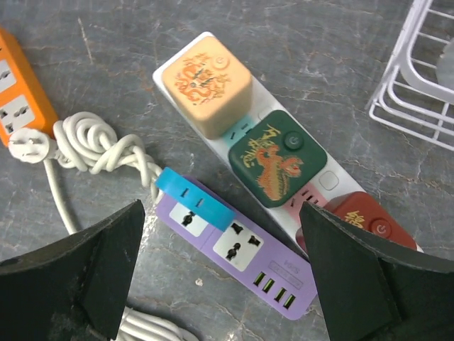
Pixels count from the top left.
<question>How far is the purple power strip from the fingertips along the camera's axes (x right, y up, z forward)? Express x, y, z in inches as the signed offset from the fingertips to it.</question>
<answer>(1.3, -2.3, 3.6)</answer>
